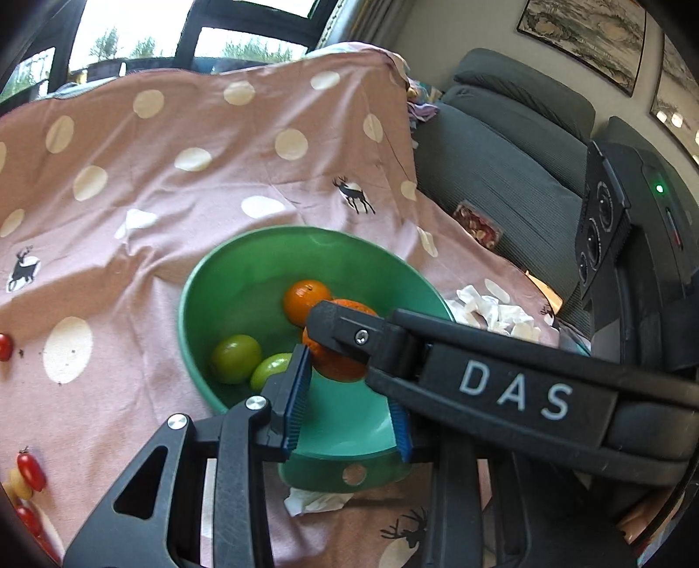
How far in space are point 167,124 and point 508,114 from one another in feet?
3.078

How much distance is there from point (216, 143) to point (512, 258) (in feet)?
2.215

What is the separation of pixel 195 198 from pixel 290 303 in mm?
255

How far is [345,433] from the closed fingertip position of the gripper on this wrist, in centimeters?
9.7

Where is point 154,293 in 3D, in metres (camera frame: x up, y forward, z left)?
(-0.007, 0.185, 0.167)

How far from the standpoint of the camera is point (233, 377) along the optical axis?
173mm

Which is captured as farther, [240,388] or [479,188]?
[479,188]

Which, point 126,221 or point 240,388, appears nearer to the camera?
point 240,388

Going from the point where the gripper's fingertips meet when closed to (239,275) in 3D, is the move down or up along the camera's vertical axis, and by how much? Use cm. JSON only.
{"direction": "up", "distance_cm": 4.4}

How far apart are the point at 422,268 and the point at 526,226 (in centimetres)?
34.2

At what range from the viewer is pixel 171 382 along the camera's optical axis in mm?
144

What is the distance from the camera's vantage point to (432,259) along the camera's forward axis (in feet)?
1.556

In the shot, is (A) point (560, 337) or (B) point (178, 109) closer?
(B) point (178, 109)

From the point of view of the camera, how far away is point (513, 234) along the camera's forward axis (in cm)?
54.3

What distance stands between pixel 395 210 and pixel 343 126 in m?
0.210

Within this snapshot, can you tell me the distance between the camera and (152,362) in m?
0.153

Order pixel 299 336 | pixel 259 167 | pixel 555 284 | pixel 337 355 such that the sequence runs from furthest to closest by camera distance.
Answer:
pixel 555 284 > pixel 259 167 > pixel 299 336 > pixel 337 355

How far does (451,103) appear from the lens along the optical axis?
73.5 cm

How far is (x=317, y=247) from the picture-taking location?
256 mm

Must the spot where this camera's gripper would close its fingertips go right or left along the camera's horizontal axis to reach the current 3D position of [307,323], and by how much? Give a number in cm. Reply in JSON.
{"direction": "left", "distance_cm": 1.8}

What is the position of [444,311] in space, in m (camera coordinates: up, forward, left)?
(-0.021, 0.214, -0.078)

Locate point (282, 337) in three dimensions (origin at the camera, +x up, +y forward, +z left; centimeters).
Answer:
(-4.6, 23.4, 6.1)

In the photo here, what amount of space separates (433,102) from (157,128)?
2.693 feet

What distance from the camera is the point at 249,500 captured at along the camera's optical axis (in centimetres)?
4.1

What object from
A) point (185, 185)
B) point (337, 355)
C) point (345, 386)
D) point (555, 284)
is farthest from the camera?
point (555, 284)

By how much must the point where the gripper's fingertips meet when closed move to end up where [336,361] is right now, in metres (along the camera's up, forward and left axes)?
(0.002, -0.017, 0.006)

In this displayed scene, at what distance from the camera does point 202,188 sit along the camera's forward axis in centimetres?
36.0
